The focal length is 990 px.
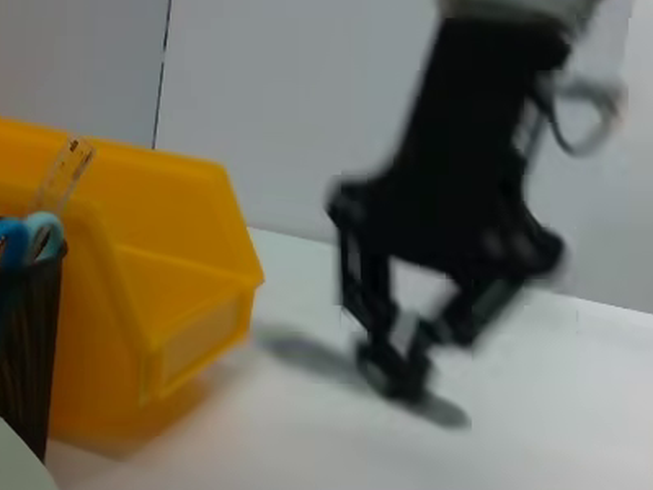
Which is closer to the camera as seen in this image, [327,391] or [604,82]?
[327,391]

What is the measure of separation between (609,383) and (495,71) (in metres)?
0.304

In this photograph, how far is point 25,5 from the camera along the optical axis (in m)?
0.679

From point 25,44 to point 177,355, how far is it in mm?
320

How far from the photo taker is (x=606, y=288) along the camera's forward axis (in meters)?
2.449

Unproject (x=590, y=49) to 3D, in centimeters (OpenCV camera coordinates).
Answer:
(21.4, -16.0, 83.0)

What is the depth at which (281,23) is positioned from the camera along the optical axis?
34.60 inches

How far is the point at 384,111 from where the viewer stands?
0.875 m

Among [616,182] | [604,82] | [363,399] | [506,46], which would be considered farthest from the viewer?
[616,182]

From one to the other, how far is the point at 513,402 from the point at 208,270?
199 millimetres

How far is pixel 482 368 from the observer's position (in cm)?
65.5

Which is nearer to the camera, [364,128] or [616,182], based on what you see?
[364,128]

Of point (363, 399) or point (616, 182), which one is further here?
point (616, 182)

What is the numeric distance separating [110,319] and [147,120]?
48.5 centimetres

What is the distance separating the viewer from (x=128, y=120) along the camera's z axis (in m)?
0.867

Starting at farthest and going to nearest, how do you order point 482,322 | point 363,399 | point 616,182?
1. point 616,182
2. point 363,399
3. point 482,322

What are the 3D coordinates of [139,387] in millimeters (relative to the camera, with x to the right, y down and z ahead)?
(-86, 66, 456)

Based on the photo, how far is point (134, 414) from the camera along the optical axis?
0.512 metres

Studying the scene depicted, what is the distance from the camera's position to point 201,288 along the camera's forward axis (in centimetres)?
56.4

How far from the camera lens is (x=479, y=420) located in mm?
575

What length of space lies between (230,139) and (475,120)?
494mm

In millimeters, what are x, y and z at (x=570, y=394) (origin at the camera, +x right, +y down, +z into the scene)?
(150, 92, 637)

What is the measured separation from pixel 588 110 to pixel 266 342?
368 millimetres
